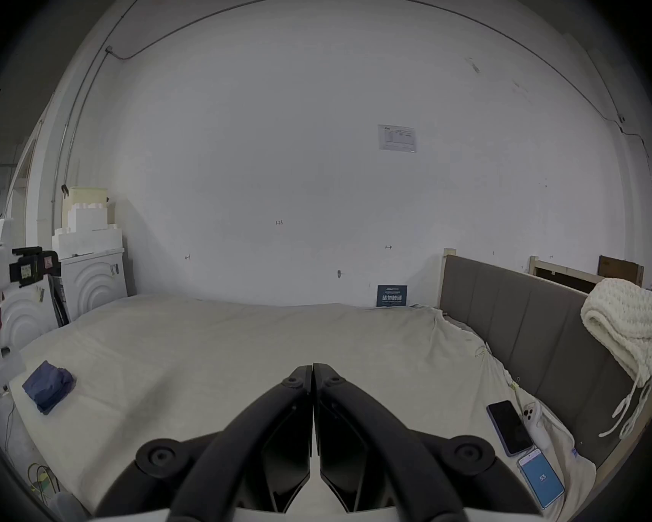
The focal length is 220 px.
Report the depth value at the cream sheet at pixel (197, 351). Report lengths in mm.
619 mm
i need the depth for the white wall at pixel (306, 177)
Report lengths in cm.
113.8 cm
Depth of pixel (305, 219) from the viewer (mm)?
1169 mm
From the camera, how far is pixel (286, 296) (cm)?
122.6 cm
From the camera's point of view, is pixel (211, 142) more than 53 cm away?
Yes
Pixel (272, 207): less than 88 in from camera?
Yes
